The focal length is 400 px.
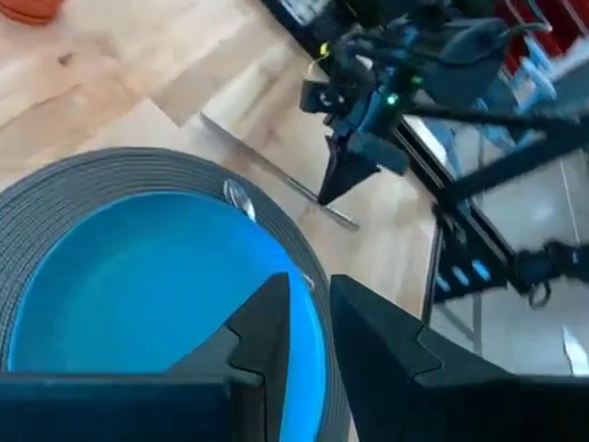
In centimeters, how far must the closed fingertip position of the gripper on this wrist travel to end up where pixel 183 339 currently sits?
25.4

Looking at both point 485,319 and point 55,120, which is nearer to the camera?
point 55,120

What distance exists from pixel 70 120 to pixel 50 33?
9.5 centimetres

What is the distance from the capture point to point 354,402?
85 mm

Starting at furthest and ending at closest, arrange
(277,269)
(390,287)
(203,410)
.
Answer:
(390,287), (277,269), (203,410)

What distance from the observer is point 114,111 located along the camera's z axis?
1.222 ft

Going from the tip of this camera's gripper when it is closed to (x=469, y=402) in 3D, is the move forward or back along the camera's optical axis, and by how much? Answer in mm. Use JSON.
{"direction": "back", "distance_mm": 64}

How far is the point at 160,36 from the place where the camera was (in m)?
0.451

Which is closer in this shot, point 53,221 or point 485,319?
point 53,221

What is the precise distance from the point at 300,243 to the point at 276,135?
5.97 inches

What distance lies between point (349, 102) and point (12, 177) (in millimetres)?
315

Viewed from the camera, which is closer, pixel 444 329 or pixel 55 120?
pixel 55 120

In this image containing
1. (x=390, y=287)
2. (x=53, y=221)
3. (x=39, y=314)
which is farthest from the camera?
(x=390, y=287)

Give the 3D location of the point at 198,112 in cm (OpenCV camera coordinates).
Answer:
(-10.9, -12.3, 44.4)

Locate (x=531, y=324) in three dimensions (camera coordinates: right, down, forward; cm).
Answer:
(170.9, 75.0, 294.3)

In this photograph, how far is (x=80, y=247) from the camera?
0.291 metres

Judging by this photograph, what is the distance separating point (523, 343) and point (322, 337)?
286.2 cm

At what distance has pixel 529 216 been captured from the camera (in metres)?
3.711

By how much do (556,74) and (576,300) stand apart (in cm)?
223.7

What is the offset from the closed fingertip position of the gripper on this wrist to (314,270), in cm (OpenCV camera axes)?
(1.9, 3.8, 35.5)

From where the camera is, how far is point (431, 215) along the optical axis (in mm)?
724

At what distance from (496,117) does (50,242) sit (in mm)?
643

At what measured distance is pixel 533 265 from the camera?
81.7 cm

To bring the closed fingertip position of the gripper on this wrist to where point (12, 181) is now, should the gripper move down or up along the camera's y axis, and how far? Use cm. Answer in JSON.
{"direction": "up", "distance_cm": 5.1}

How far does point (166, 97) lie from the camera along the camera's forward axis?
421 millimetres

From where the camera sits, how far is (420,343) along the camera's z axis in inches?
2.68

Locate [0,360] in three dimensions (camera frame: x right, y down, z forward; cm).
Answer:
(-18.9, 9.0, 24.1)
